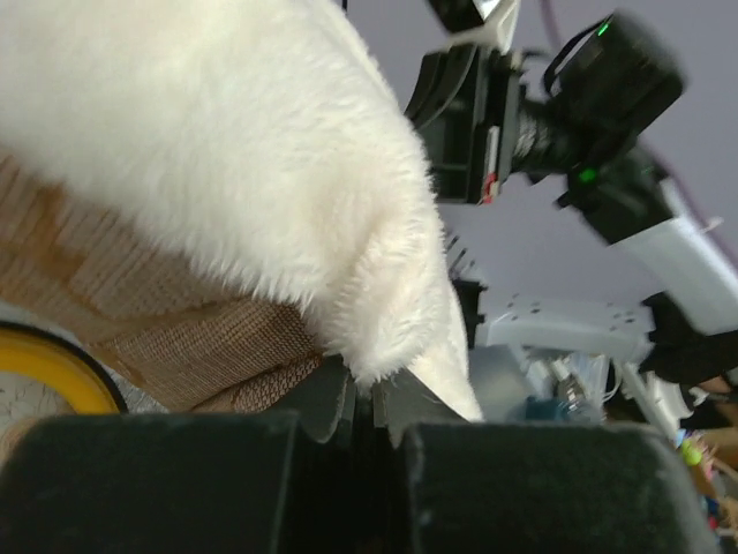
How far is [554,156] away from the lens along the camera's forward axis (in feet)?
1.094

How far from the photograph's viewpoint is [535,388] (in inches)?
35.49

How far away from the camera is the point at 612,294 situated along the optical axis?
879 mm

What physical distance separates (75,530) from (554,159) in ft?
1.182

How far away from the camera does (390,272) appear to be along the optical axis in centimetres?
11.9

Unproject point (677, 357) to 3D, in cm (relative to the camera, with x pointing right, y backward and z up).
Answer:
(33.1, -48.0, -8.2)

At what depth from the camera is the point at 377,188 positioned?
0.417 ft

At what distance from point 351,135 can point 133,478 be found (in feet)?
0.369

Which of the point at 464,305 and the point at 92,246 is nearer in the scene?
the point at 92,246

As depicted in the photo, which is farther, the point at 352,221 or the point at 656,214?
the point at 656,214

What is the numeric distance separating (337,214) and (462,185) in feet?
0.643

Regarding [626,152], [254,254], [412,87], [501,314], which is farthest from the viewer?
[412,87]

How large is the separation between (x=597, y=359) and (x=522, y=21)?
33.46 inches

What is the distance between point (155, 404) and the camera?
1.333 feet

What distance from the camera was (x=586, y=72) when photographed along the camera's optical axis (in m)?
0.299

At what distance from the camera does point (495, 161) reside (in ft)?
0.962

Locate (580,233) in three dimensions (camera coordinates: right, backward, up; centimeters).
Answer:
(37.4, -79.7, 8.5)
